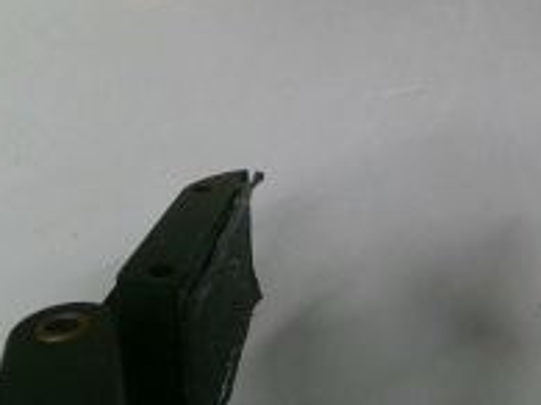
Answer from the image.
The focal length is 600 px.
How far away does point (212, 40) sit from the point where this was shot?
About 16.1 cm.
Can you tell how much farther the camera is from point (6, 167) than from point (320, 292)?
About 2.2 cm.
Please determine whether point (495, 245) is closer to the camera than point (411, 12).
Yes.
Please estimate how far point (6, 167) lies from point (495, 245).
About 11.0 cm.
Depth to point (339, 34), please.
About 15.9 cm.
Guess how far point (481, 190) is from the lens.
About 13.1 cm.
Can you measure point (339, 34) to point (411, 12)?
About 2.2 cm.
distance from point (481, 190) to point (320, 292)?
About 4.4 cm.
